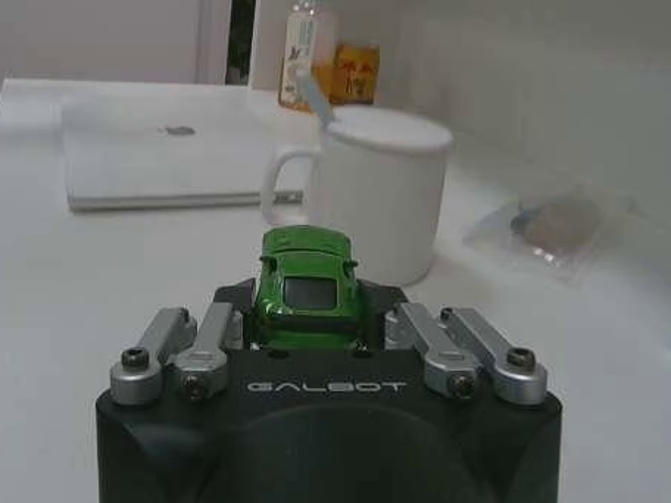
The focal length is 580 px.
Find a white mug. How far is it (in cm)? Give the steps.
Position in the image: (378, 159)
Endpoints: (266, 178), (439, 205)
Span in pixels = sqrt((439 - 266)^2 + (205 - 178)^2) = 175 px
Actual span: about 10.8 cm
Depth = focal length * actual span / span in pixels = 580 * 10.8 / 175 = 35.8 cm
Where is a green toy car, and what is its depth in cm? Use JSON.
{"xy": [309, 314], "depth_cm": 17.8}
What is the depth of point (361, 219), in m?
0.347
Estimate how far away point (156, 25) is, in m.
2.360
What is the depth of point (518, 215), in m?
0.466
